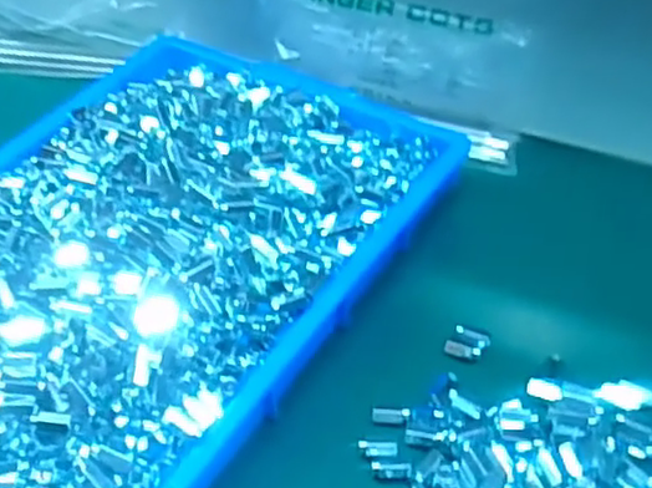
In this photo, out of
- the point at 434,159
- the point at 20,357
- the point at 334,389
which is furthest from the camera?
the point at 434,159

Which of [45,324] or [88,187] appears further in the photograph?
[88,187]

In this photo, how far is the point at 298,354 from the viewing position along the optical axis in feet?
1.54

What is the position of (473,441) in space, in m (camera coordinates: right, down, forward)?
(0.080, 0.107, 0.447)

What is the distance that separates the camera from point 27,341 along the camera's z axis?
0.42m

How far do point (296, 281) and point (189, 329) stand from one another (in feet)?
0.24

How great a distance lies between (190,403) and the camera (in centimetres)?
42.8

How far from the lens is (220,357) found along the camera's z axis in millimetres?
449

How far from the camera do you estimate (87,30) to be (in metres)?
0.72

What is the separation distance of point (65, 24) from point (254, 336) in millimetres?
385

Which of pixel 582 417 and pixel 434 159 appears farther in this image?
pixel 434 159

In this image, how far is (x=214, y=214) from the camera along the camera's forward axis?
495 millimetres

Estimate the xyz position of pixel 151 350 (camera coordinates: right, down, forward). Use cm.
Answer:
(-9.2, 5.6, 43.0)

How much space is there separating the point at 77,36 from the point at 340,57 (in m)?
0.25

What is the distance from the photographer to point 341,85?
0.66 m

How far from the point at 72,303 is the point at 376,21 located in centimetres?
31.7

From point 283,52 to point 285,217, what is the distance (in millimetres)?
206

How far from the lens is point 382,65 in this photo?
24.60 inches

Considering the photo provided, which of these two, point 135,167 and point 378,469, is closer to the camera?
point 378,469

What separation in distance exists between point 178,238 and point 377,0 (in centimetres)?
25.1

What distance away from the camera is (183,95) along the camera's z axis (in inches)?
23.26

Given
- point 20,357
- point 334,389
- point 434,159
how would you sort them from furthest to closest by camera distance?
point 434,159 → point 334,389 → point 20,357

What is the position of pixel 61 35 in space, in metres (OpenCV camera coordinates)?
(-0.232, -0.183, 0.712)
